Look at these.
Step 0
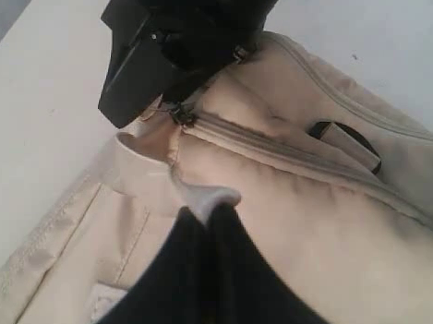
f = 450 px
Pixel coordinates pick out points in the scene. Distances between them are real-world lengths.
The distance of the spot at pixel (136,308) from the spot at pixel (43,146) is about 465 mm.
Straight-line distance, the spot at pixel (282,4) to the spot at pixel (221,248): 506 mm.
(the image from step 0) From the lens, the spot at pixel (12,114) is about 527 mm away.
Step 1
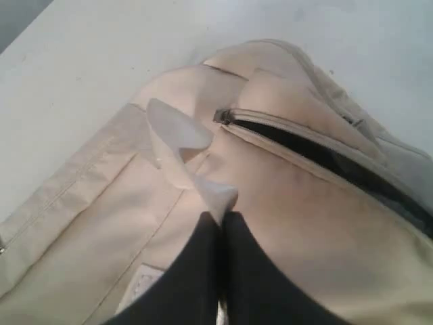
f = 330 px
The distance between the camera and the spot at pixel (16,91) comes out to 464 mm.
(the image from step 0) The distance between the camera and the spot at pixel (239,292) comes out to 79 mm.
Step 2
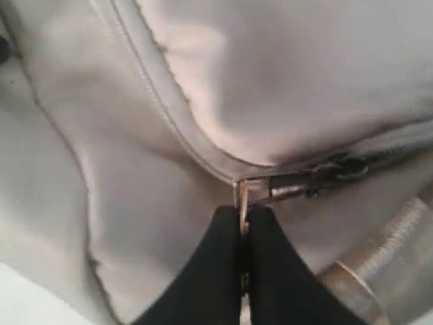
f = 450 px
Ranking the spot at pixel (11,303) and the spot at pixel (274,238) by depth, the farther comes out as the spot at pixel (11,303).
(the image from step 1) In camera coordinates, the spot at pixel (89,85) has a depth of 458 mm.
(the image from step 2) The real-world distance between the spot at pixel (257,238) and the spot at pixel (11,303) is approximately 247 mm.
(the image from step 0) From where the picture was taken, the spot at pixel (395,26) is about 499 mm away.
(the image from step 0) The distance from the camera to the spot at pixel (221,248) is 94 mm.
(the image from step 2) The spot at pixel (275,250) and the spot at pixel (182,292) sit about 23 mm from each other.
